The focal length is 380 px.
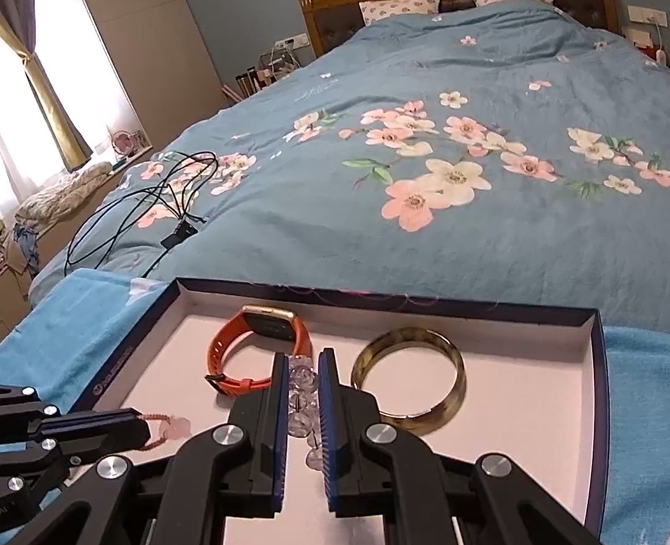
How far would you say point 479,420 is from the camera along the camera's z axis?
6.57 inches

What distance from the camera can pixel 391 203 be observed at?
16.88 inches

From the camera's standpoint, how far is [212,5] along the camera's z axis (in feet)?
6.914

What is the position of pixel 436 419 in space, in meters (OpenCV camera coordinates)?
(0.052, 0.072, 0.172)

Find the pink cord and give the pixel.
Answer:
[170, 426]

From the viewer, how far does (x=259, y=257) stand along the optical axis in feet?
1.493

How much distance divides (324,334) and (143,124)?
8.018ft

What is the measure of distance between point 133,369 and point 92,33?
2504 mm

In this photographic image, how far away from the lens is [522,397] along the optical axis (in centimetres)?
16.8

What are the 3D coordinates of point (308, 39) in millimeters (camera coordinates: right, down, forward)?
(-139, -1492, 2070)

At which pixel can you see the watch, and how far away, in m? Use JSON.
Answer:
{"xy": [246, 344], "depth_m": 0.250}

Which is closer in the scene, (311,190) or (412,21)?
(311,190)

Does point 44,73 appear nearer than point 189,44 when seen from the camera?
Yes

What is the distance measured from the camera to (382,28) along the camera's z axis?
5.020 ft

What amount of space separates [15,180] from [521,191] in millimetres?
2601

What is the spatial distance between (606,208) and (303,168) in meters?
0.423

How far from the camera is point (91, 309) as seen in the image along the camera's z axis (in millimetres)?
345

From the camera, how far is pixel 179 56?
221.1 centimetres

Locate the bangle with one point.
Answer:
[411, 377]

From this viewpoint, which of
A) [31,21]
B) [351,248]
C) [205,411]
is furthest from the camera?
[31,21]

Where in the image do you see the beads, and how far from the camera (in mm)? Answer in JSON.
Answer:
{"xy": [303, 398], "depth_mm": 124}
